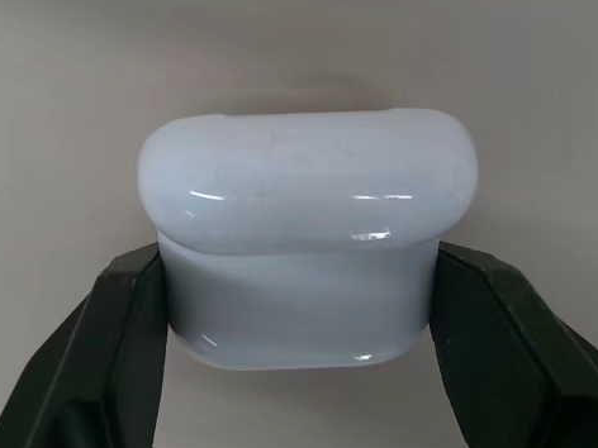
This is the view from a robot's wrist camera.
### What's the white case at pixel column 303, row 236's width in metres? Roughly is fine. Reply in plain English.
The true width of the white case at pixel column 303, row 236 is 0.05 metres.

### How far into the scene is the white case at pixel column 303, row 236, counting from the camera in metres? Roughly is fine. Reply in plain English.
The distance from the camera to the white case at pixel column 303, row 236 is 0.08 metres.

